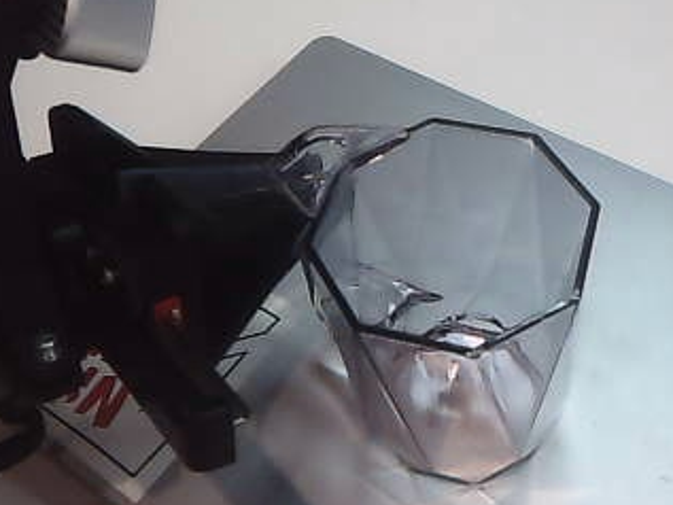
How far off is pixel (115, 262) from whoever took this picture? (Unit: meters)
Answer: 0.249 m
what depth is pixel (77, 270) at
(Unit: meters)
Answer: 0.256 m
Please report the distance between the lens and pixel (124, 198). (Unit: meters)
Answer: 0.257 m
